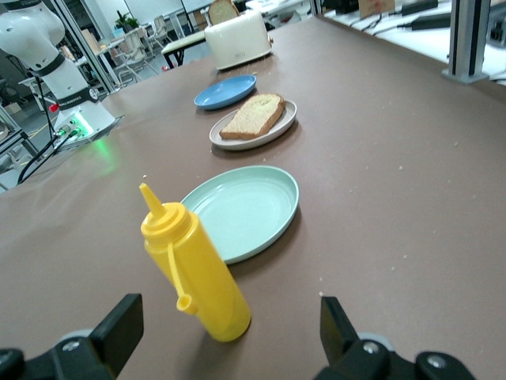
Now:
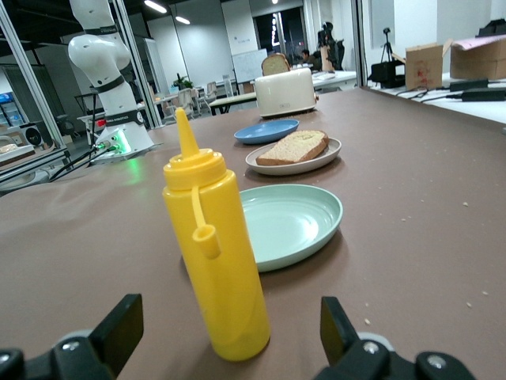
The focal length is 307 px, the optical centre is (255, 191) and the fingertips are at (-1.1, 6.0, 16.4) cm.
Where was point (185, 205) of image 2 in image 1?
[164, 259]
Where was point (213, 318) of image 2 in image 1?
[205, 319]
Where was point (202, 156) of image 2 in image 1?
[169, 216]
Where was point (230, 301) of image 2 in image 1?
[215, 306]
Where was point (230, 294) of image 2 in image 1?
[213, 303]
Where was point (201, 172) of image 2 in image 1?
[172, 232]
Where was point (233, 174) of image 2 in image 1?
[198, 221]
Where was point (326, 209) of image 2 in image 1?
[286, 188]
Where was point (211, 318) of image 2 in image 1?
[203, 319]
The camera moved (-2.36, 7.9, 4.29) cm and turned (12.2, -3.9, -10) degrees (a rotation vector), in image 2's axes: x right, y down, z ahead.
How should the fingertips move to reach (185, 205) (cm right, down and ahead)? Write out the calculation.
In image 1: (164, 259)
Lens distortion: small
Without the rotation = (164, 259) rotated by (-12.2, 3.9, 10) degrees = (164, 313)
Disparity in y = 313 - 205 = 108 px
Pixels from centre = 313 - 191 = 122 px
Depth = (focal length · move down - pixels from centre · move ahead) / disparity = (307 · 7.9 - 122 · 4.29) / 108 = (2425.3 - 523.38) / 108 = 1901.92 / 108 = 17.6 cm
Right of the camera = (x - centre x) · depth / focal length = (185 - 255) · 17.6 / 307 = -4.0 cm
Down from the camera = (y - centre y) · depth / focal length = (205 - 191) · 17.6 / 307 = 0.8 cm
Offset = (right, down, depth) - fingertips = (-4.0, 0.8, 17.6) - (-1.1, 6.0, 16.4) = (-2.9, -5.2, 1.2) cm
Between the fingers? no
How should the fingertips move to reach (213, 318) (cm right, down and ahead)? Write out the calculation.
In image 1: (205, 319)
Lens distortion: small
Without the rotation = (205, 319) rotated by (-12.2, 3.9, 10) degrees = (192, 391)
Disparity in y = 391 - 318 = 73 px
Pixels from centre = 391 - 191 = 200 px
Depth = (focal length · move down - pixels from centre · move ahead) / disparity = (307 · 7.9 - 200 · 4.29) / 73 = (2425.3 - 858) / 73 = 1567.3 / 73 = 21.5 cm
Right of the camera = (x - centre x) · depth / focal length = (213 - 255) · 21.5 / 307 = -2.9 cm
Down from the camera = (y - centre y) · depth / focal length = (318 - 191) · 21.5 / 307 = 8.9 cm
Offset = (right, down, depth) - fingertips = (-2.9, 8.9, 21.5) - (-1.1, 6.0, 16.4) = (-1.8, 2.9, 5.1) cm
Between the fingers? no
